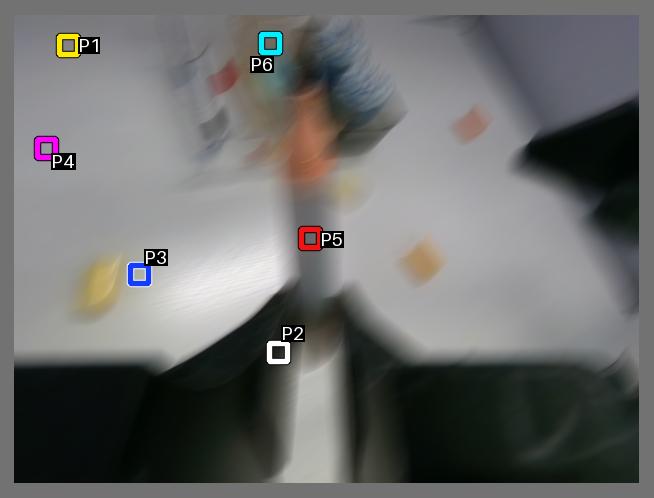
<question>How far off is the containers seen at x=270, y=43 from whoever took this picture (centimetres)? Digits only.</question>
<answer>47.5</answer>
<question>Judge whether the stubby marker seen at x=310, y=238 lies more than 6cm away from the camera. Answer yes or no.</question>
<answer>Yes</answer>
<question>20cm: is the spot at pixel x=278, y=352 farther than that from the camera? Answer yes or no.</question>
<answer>No</answer>
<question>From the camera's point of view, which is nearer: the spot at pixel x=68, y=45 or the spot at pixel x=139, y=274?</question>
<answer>spot at pixel x=139, y=274</answer>
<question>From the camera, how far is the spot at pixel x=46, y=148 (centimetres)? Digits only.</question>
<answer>34.9</answer>
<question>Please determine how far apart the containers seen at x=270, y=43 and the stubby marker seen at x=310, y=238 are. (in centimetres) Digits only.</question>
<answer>44.5</answer>
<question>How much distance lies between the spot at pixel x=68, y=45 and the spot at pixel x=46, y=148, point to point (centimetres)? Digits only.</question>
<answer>13.3</answer>
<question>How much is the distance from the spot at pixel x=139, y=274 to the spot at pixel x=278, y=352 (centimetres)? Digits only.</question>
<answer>30.3</answer>
